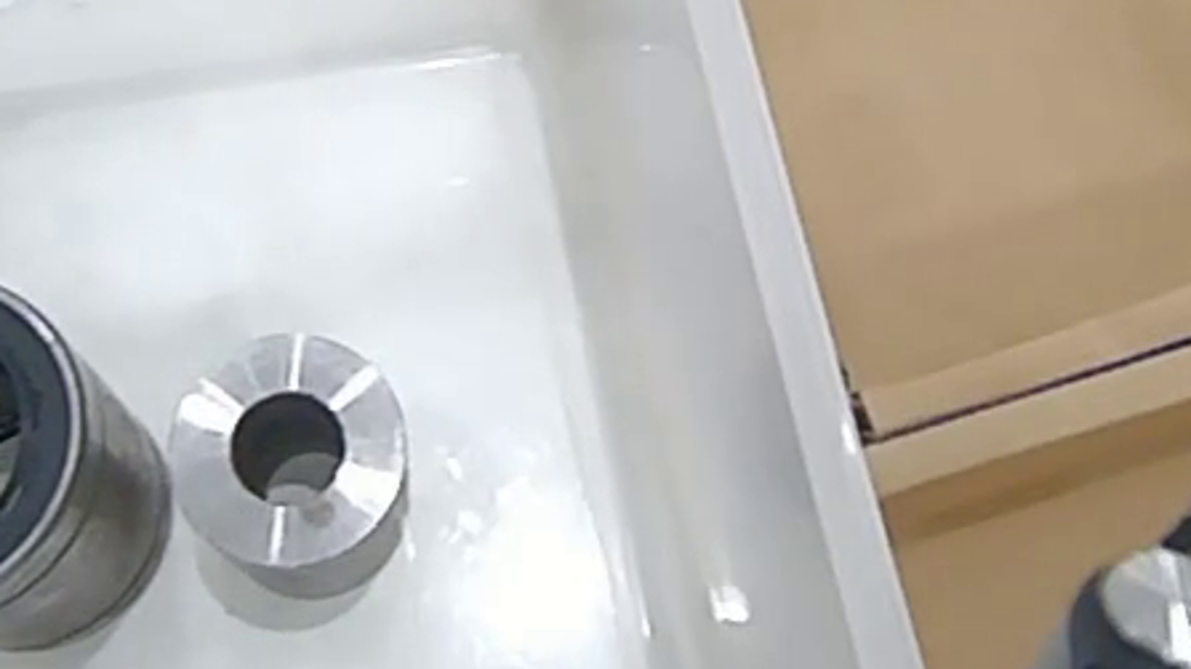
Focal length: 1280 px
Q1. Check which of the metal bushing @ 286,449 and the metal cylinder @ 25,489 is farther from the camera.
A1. The metal bushing.

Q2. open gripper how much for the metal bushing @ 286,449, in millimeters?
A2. 37 mm.

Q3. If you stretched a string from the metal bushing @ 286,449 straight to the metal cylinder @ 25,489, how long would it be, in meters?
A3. 0.046 m.

